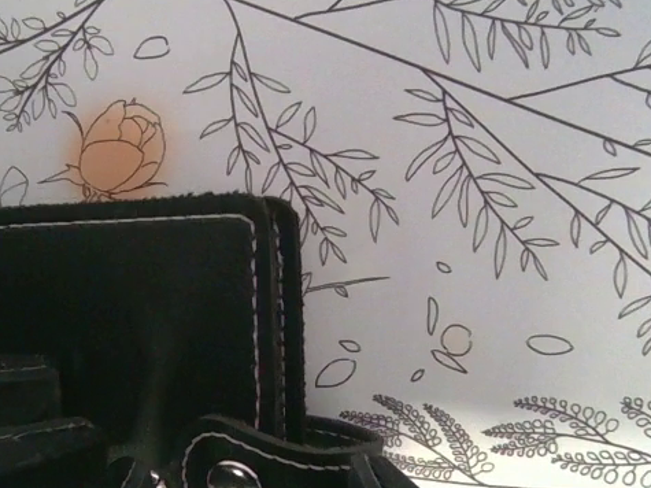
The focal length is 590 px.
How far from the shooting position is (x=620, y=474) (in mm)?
115

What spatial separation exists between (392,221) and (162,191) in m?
0.044

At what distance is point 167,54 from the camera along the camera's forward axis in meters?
0.109

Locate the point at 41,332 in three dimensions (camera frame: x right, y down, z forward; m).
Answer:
(-0.051, 0.016, 0.099)

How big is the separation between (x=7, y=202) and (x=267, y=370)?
0.064 m

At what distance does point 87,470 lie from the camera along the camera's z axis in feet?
0.274

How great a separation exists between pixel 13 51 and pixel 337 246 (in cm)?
7.3

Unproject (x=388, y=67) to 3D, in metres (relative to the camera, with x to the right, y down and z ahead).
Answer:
(0.011, -0.031, 0.108)

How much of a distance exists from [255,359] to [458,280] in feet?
0.134

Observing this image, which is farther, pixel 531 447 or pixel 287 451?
pixel 531 447

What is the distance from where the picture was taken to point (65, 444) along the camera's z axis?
0.079 m

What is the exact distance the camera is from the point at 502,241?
0.364ft

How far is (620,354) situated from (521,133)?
4.4cm

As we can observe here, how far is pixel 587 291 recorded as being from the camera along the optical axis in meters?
0.111

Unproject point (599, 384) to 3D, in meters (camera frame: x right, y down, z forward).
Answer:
(0.050, 0.026, 0.113)

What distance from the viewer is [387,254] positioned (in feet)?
0.366

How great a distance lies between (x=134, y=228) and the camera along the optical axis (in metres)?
0.096

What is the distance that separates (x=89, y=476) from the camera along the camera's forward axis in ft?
0.278
